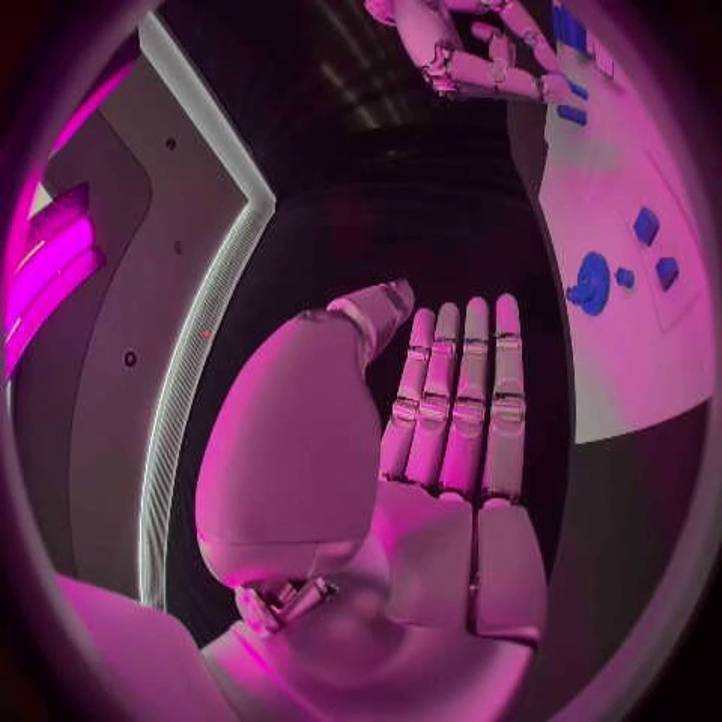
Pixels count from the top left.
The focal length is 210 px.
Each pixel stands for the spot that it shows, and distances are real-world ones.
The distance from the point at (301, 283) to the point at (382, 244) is 46 centimetres.
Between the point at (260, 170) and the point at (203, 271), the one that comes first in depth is the point at (203, 271).
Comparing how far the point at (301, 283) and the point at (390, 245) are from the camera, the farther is the point at (301, 283).
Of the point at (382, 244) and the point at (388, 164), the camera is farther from the point at (388, 164).
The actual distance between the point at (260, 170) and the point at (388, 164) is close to 118 centimetres.
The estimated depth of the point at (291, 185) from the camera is 146 centimetres.
